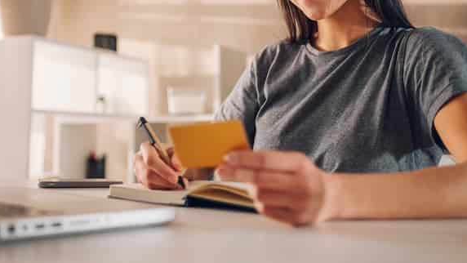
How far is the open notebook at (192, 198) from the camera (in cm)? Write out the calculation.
Edges: (110, 186), (253, 198)
Physical span across the view ≈ 21.7 cm
Span in pixels = √((253 − 110)² + (198 − 186)²) = 144 px
Focal length ≈ 570 px
Depth = focal length × physical span / span in pixels = 570 × 21.7 / 144 = 85.9 cm
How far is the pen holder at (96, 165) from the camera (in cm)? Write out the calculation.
Edges: (93, 152), (93, 179)
Physical span across the view ≈ 16.4 cm
Span in pixels = 179 − 152 = 27 px
Depth = focal length × physical span / span in pixels = 570 × 16.4 / 27 = 346.2 cm
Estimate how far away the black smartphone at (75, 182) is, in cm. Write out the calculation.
Edges: (38, 183), (122, 183)
Physical span across the view ≈ 17.4 cm
Span in pixels = 122 − 38 = 84 px
Depth = focal length × physical span / span in pixels = 570 × 17.4 / 84 = 118.1 cm
